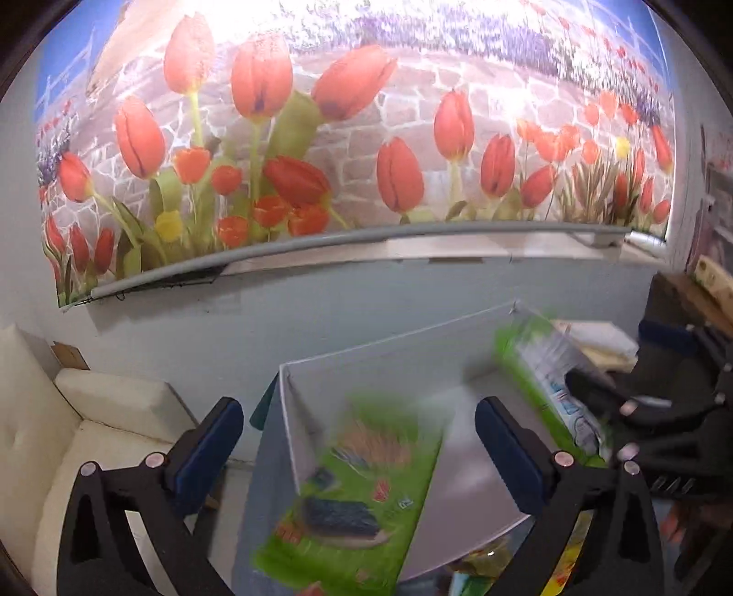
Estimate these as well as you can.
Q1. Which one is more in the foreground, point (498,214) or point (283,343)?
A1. Point (498,214)

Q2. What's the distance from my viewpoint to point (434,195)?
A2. 34.2 cm

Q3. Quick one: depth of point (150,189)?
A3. 29.0 cm

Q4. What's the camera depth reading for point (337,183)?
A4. 32.5 cm

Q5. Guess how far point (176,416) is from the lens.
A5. 59.0 cm

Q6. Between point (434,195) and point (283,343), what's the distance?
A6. 35.2 cm

